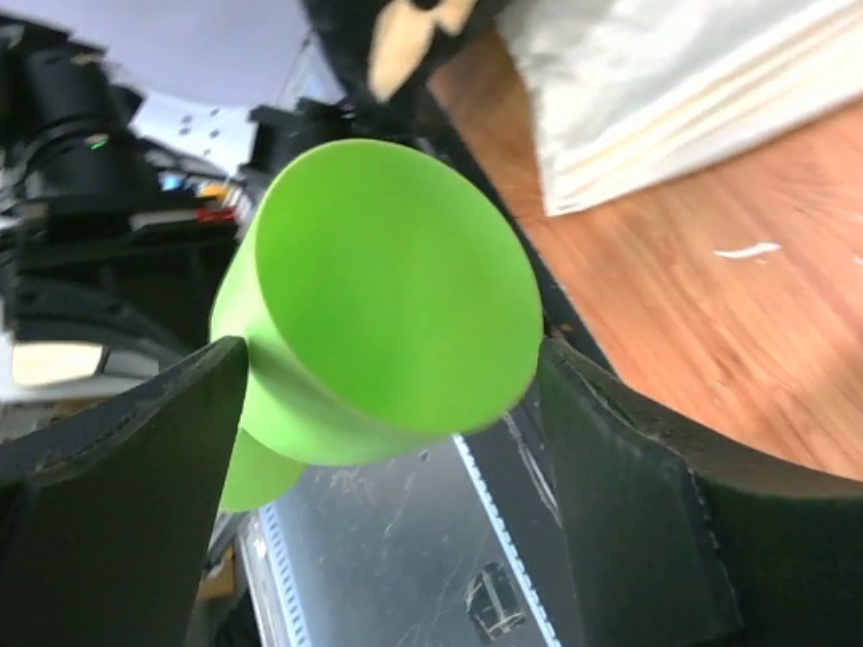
whats the distance gripper tips -> the white cloth at pixel x=704, y=20 -> I estimate 31.8 cm.
